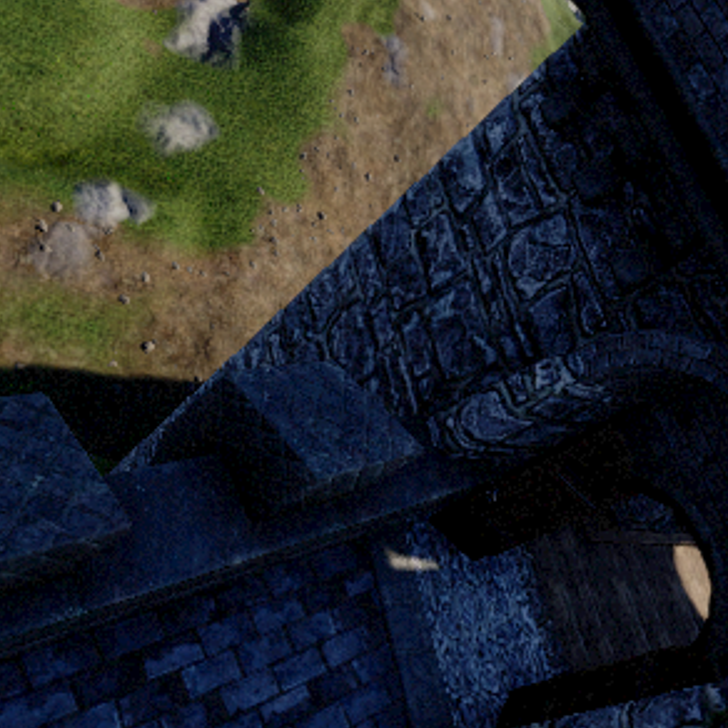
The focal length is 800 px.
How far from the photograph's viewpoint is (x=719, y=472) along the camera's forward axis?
312 inches

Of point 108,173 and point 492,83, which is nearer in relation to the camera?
point 108,173

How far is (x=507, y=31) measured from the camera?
39790mm

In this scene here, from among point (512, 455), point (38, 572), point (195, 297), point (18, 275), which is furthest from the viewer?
point (195, 297)

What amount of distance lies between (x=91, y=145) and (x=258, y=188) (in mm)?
5614

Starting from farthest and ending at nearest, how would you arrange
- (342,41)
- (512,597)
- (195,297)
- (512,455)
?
(342,41) → (195,297) → (512,597) → (512,455)

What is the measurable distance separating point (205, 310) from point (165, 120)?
8.11 m

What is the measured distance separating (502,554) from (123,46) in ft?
77.2

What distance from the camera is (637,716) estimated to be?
264 inches

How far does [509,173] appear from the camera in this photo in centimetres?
891

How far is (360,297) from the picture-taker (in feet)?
34.3

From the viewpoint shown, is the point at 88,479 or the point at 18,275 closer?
the point at 88,479

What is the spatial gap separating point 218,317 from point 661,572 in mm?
14381

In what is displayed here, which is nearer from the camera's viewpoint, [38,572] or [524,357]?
[38,572]

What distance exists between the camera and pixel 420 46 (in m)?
34.9

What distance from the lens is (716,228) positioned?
6697mm

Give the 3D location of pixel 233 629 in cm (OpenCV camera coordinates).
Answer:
(-124, 248, 725)

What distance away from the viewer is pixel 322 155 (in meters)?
29.8

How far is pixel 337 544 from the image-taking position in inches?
341

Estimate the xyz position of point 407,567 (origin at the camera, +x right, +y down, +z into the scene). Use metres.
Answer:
(0.47, 2.33, 9.08)

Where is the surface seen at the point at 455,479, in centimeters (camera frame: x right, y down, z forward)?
(96, 128, 879)

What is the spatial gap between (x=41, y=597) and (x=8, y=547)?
1116 millimetres

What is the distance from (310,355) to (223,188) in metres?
17.1
